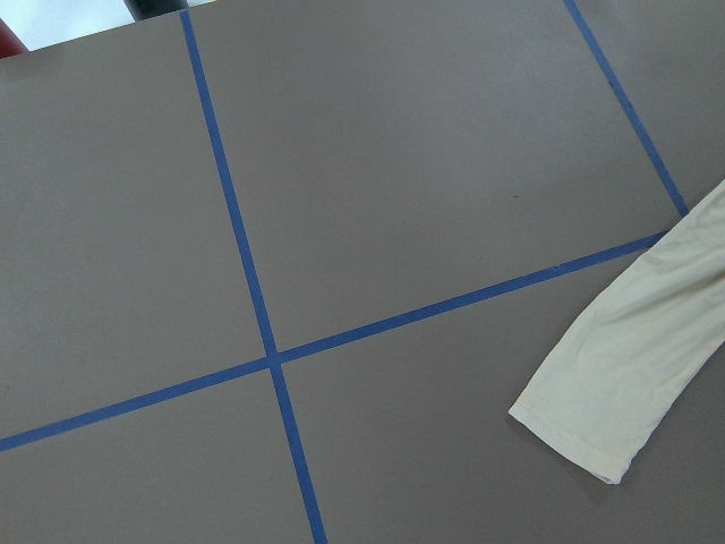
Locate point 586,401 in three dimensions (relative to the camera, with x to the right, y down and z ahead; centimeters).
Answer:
(18.6, 10.5, 43.8)

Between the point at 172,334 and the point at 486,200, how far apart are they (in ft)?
1.025

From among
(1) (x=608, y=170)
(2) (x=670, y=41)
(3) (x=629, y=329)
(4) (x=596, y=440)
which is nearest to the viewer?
(4) (x=596, y=440)

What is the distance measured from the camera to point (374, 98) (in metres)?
0.534

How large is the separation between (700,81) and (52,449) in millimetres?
700

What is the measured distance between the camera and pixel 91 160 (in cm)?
51.9

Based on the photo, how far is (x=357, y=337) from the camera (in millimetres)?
463

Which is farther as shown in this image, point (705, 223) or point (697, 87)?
point (697, 87)

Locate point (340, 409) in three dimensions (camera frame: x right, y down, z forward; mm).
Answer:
(-19, 113, 444)

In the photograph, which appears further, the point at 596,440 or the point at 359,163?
the point at 359,163

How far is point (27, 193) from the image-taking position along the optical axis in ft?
1.672

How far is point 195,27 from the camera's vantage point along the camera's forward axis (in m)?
0.564

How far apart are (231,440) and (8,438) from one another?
0.190 metres

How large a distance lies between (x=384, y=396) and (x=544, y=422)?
13.3 centimetres

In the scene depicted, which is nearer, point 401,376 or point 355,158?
point 401,376

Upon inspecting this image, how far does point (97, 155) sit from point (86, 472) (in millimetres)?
295

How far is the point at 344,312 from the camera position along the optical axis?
1.539ft

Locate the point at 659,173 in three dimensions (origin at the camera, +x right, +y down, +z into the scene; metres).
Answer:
(0.284, -0.097, 0.503)

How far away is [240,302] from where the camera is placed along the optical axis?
1.554 feet

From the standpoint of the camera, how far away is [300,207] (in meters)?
0.500

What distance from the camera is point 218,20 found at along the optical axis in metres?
0.566

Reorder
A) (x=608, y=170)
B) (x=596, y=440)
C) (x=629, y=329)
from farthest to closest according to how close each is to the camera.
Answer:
(x=608, y=170) > (x=629, y=329) > (x=596, y=440)

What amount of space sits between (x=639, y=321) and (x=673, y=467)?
12.1cm
